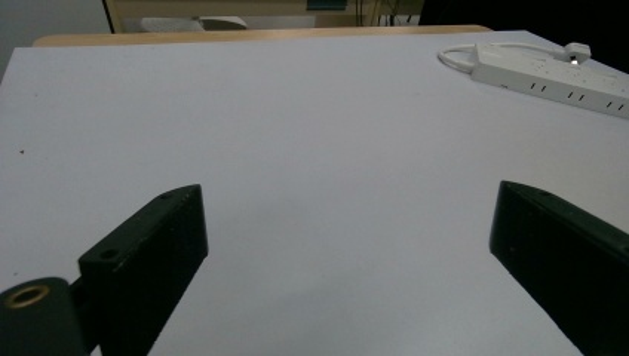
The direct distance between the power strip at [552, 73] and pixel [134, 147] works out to 18.6 in.
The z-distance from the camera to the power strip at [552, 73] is 15.7 in.
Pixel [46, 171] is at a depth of 8.2 in.
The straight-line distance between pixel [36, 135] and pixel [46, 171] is 1.8 in.
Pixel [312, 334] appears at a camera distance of 6.0 in.
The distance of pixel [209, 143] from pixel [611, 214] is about 12.4 in.
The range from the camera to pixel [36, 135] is 9.1 in.
